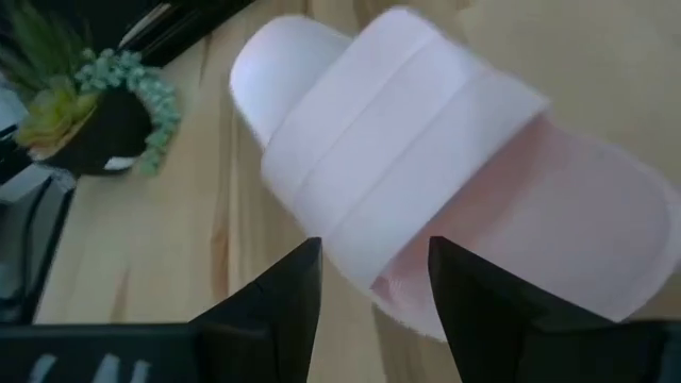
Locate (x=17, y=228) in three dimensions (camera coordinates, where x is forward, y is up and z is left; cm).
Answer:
(39.6, -4.1, 38.2)

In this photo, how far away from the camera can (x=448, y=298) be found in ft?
0.30

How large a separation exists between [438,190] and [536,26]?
126 millimetres

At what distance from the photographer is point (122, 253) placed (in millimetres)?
274

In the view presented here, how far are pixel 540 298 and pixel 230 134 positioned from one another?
248 mm

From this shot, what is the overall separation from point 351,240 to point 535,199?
0.220 ft

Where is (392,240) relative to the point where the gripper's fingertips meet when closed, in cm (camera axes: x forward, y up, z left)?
(0.2, 0.3, -0.4)

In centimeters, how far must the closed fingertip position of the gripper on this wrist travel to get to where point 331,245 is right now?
2.1

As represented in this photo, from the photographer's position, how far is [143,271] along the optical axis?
0.828ft

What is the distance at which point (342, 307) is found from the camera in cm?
16.3

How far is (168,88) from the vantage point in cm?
31.7

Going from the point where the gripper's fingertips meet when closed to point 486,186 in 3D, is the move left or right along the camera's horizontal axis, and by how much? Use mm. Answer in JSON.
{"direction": "right", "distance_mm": 40}

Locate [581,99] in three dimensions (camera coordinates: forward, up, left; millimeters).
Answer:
(148, 40, -101)

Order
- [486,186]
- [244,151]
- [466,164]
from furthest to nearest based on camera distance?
[244,151] > [486,186] > [466,164]

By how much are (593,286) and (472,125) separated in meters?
0.06

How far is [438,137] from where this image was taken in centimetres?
11.1

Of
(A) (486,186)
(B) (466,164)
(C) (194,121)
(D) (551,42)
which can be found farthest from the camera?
(C) (194,121)

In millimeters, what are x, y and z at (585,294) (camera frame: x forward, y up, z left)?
(105, -31, -73)

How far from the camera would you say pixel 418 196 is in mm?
110

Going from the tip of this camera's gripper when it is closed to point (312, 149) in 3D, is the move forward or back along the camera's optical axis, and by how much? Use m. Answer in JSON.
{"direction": "forward", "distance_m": 0.020}

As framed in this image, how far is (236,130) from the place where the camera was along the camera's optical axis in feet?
0.87

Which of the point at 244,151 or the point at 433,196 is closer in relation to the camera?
the point at 433,196

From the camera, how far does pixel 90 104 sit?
0.909 feet

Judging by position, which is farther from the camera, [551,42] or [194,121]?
[194,121]

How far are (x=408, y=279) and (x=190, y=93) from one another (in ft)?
0.97

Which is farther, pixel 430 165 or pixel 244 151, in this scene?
pixel 244 151

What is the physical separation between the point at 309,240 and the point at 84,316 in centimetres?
26.6
